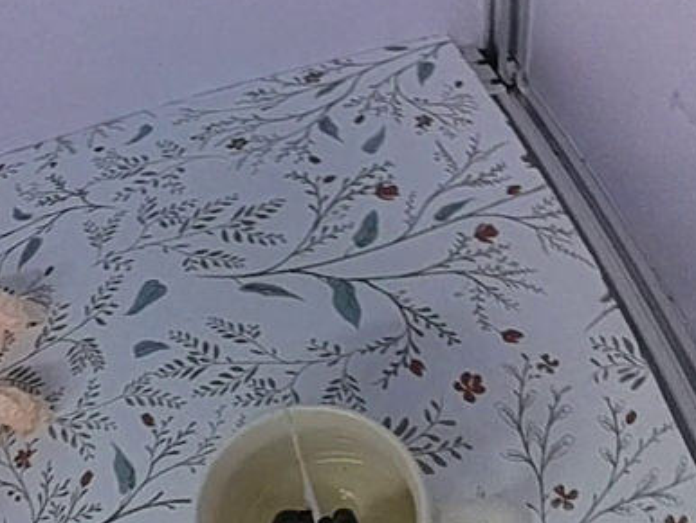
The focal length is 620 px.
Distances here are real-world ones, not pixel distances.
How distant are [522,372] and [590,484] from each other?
0.239 ft

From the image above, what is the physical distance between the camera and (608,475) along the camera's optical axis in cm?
28.4

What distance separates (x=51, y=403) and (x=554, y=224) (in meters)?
0.335

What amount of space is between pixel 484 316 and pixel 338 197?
132 mm

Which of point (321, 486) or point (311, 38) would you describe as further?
point (311, 38)

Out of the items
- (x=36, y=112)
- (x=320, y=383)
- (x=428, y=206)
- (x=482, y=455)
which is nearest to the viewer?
(x=482, y=455)

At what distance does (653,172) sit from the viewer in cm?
37.6

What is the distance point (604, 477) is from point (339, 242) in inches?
8.40

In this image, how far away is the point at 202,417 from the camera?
330mm

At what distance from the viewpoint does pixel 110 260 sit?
0.405 meters

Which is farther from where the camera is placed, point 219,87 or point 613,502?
point 219,87

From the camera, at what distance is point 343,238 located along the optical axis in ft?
1.288

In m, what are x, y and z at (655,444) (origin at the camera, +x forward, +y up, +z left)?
(0.289, -0.098, -0.162)

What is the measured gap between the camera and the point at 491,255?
1.221 ft

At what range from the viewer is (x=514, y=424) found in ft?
1.010

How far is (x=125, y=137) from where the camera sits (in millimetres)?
483

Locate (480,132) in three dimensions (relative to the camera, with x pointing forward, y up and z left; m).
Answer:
(0.436, 0.093, -0.098)

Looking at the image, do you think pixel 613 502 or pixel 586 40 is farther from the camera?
pixel 586 40

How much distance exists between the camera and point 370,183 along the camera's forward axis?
0.419 m

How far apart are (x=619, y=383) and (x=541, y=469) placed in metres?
0.066

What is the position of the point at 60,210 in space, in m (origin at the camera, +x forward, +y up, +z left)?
(0.442, 0.038, 0.224)

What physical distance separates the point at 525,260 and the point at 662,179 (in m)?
0.112

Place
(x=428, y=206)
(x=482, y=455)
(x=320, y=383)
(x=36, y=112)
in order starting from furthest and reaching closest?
(x=36, y=112) > (x=428, y=206) > (x=320, y=383) > (x=482, y=455)
